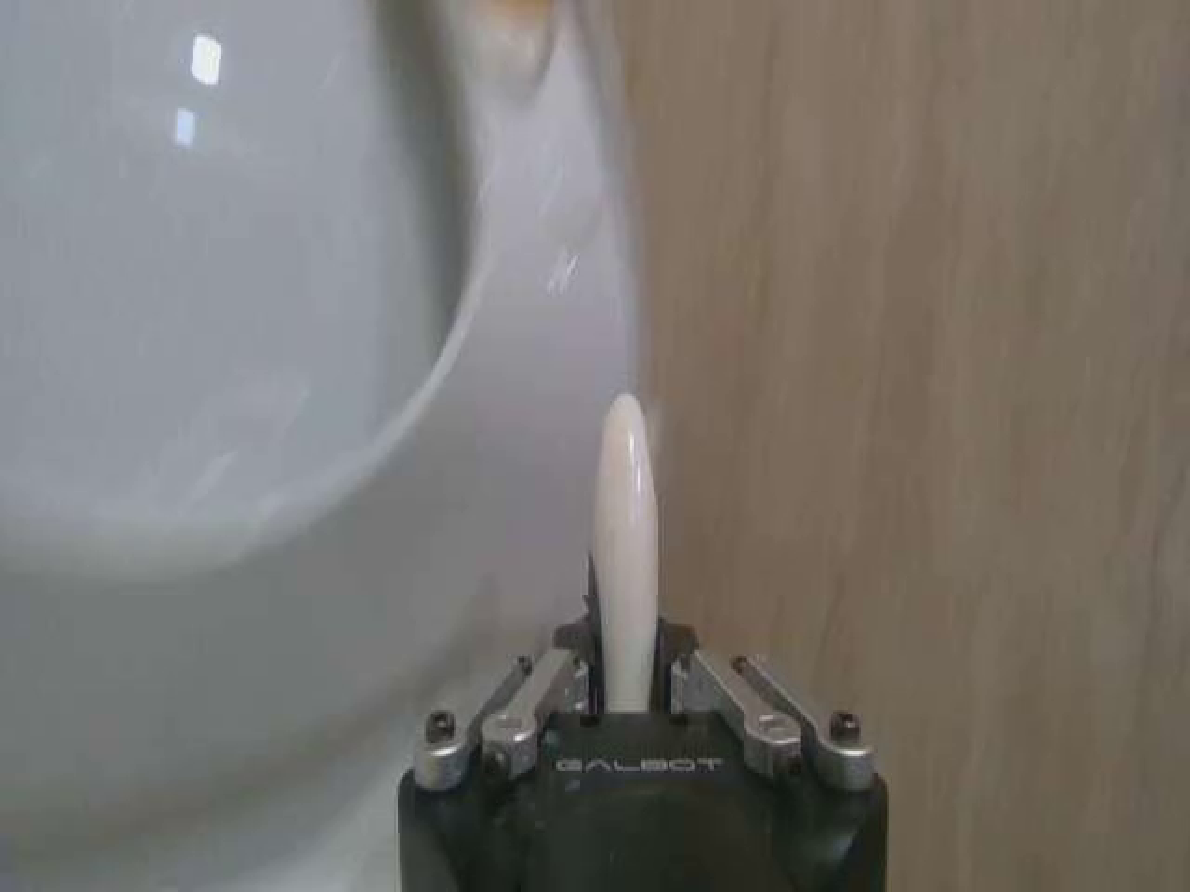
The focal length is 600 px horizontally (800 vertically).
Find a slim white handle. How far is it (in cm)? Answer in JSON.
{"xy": [625, 500], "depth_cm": 16.9}
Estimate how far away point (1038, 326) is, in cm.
40.0
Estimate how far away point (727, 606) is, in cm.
52.0
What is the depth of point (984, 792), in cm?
37.2
